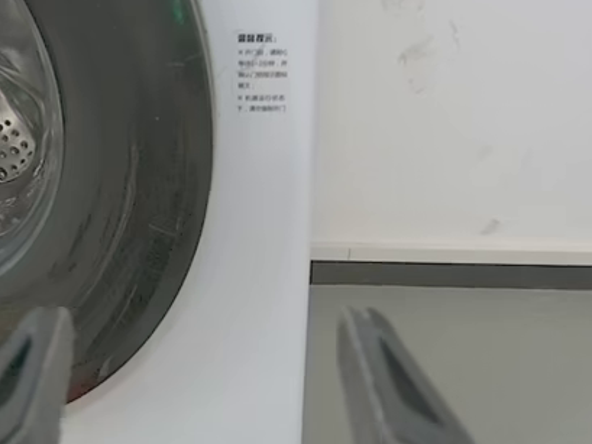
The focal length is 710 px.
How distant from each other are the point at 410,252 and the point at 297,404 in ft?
2.086

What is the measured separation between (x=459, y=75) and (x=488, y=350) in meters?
0.386

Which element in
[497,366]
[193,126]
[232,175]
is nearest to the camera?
[193,126]

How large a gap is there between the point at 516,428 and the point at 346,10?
0.583m

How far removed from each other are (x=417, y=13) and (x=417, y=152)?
0.638 feet

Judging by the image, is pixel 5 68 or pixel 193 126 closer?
pixel 193 126

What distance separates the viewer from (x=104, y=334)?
1.545 ft

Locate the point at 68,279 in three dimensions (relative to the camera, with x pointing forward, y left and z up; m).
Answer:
(0.466, 0.154, -0.038)

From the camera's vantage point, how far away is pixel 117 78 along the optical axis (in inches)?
15.88

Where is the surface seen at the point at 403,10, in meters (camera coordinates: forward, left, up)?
(1.014, -0.136, 0.280)

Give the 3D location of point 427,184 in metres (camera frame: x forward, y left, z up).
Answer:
(1.119, -0.190, 0.054)

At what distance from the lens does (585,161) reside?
3.641ft

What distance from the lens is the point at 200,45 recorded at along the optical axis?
39.0 cm

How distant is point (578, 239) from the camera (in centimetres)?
116.2

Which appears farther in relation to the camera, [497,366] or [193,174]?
[497,366]

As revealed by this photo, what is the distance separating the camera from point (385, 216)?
3.734ft

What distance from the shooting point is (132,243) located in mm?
445

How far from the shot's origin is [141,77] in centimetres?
39.8

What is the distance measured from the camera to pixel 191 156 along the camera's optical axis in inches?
16.30

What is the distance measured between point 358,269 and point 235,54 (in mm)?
779

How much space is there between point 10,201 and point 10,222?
0.016m

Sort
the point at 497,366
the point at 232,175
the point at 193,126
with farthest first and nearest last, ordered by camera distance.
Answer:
the point at 497,366, the point at 232,175, the point at 193,126

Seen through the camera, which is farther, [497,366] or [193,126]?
[497,366]
